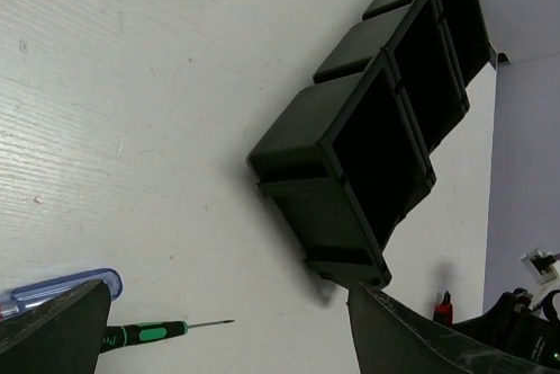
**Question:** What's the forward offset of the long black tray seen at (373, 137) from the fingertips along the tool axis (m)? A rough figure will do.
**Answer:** Looks like 0.24 metres.

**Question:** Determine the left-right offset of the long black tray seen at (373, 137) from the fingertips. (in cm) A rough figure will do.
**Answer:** My estimate is 12 centimetres to the right.

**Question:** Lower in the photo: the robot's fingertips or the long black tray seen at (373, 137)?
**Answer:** The robot's fingertips are lower in the photo.

